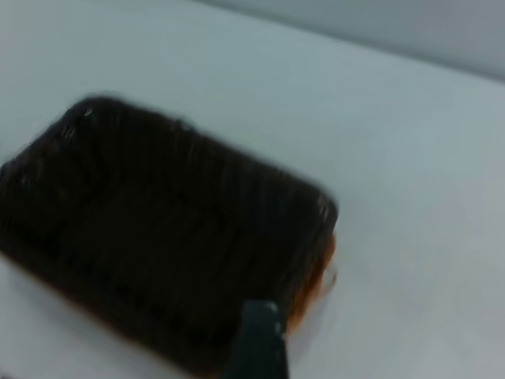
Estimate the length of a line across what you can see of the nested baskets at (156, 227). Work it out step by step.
Actual size ≈ 18.6 cm
Endpoints: (105, 321), (206, 136)
Apparent size = √((206 - 105)² + (321 - 136)²) = 211 px
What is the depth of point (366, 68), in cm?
76.8
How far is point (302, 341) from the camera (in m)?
0.590
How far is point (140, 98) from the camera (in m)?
0.773
